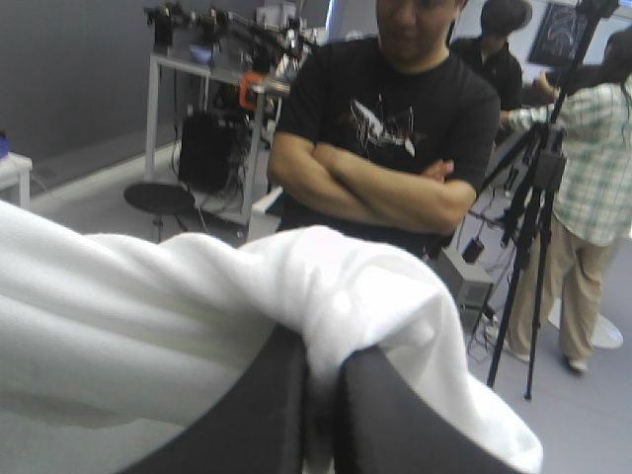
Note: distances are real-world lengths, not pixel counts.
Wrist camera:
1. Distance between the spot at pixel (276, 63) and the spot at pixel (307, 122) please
1927 millimetres
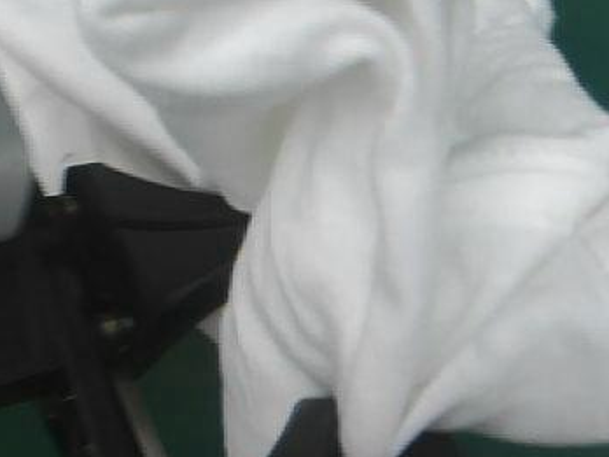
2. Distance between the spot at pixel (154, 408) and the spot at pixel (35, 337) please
135 millimetres
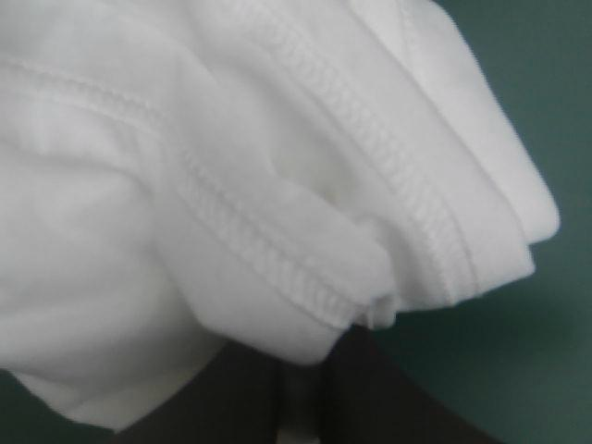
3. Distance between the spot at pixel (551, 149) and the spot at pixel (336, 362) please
74 millimetres
